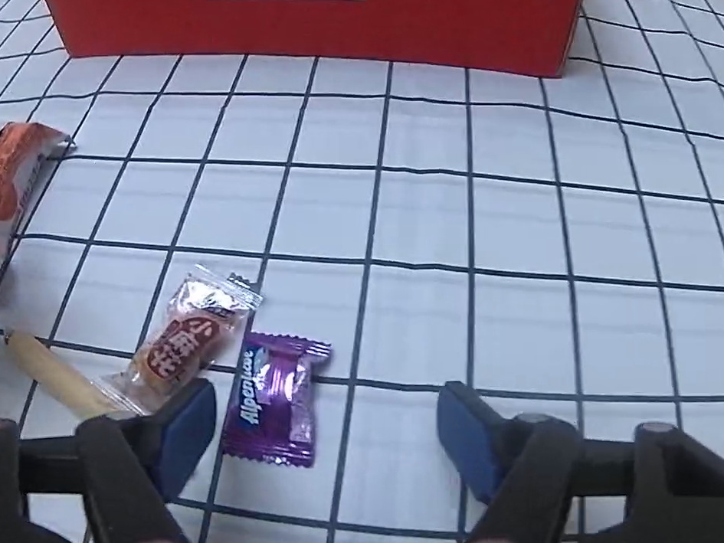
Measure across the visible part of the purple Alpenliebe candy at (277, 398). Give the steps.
Actual span ~ 2.6 cm
Edge pixels: (231, 391), (313, 405)
Span in pixels = sqrt((313 - 231)**2 + (405 - 391)**2) = 83 px
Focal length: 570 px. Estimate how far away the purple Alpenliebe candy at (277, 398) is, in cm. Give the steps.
Distance = focal length * actual span / span in pixels = 570 * 2.6 / 83 = 17.9 cm
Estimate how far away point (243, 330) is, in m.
0.193
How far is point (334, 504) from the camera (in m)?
0.157
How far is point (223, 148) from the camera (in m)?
0.245
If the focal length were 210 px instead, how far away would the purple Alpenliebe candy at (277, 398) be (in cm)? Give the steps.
Distance = focal length * actual span / span in pixels = 210 * 2.6 / 83 = 6.6 cm
